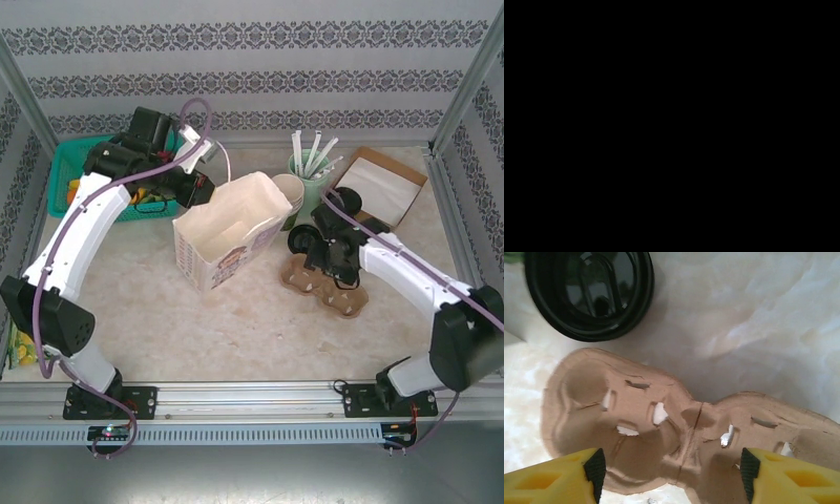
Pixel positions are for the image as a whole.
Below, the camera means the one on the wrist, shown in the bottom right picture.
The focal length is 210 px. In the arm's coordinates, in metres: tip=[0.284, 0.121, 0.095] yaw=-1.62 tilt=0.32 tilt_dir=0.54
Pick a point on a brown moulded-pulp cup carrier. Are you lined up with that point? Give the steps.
Brown moulded-pulp cup carrier: at (677, 425)
Going straight down, the gripper lands at: (686, 417)
Gap right in the picture ≈ -0.008 m
Gap up in the picture ≈ -0.013 m
Picture right, in the arm's axes = (cos(yaw), sin(yaw)) = (cos(-1.62), sin(-1.62)) = (-0.049, -0.999)
Picture up, in the arm's axes = (-sin(yaw), cos(yaw)) = (0.999, -0.049)
Move = gap right * picture right + gap up * picture up = -0.008 * (-0.049, -0.999) + (-0.013) * (0.999, -0.049) = (-0.013, 0.009) m
Goal = tip + move = (0.284, 0.121) + (-0.013, 0.009) = (0.271, 0.130) m
Length of the move = sqrt((-0.013)^2 + 0.009^2) = 0.016 m
Lined up (within 0.02 m)? 0.016 < 0.02, so yes
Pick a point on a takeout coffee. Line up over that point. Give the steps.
Takeout coffee: at (591, 291)
Going straight down, the gripper lands at: (686, 417)
Gap right in the picture ≈ -0.074 m
Gap up in the picture ≈ 0.089 m
Picture right, in the arm's axes = (cos(yaw), sin(yaw)) = (cos(-1.62), sin(-1.62)) = (-0.049, -0.999)
Picture up, in the arm's axes = (-sin(yaw), cos(yaw)) = (0.999, -0.049)
Move = gap right * picture right + gap up * picture up = -0.074 * (-0.049, -0.999) + 0.089 * (0.999, -0.049) = (0.093, 0.070) m
Goal = tip + move = (0.284, 0.121) + (0.093, 0.070) = (0.377, 0.191) m
Length of the move = sqrt(0.093^2 + 0.070^2) = 0.116 m
Already lined up (within 0.02 m)? 0.116 >= 0.02, so no
